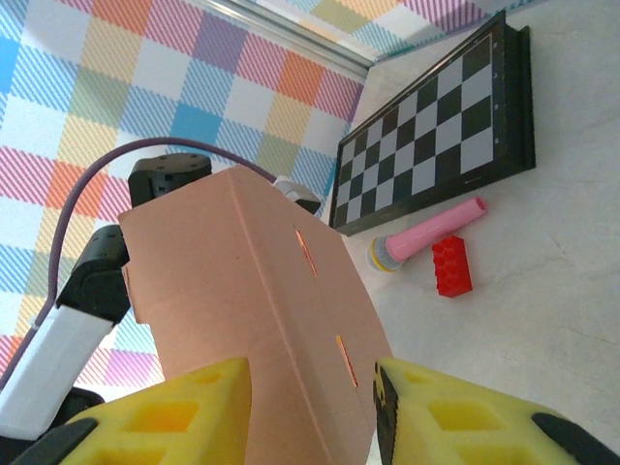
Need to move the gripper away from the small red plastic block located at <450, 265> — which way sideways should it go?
left
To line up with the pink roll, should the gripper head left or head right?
right
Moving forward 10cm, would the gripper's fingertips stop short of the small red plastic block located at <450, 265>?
yes
